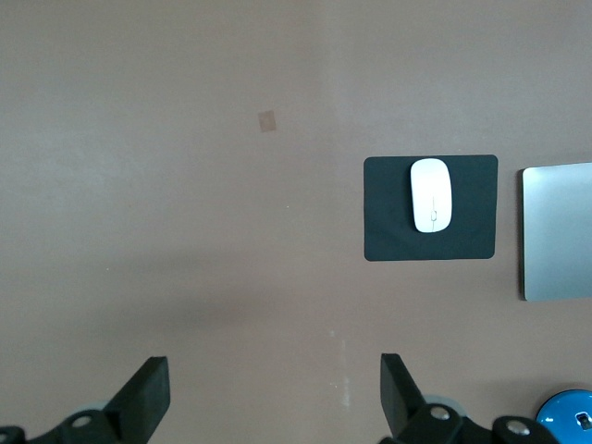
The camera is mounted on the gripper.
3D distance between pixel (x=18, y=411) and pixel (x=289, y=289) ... 509 millimetres
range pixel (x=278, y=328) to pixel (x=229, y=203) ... 217 millimetres
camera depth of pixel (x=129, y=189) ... 555 millimetres
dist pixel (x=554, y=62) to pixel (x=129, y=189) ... 666 millimetres
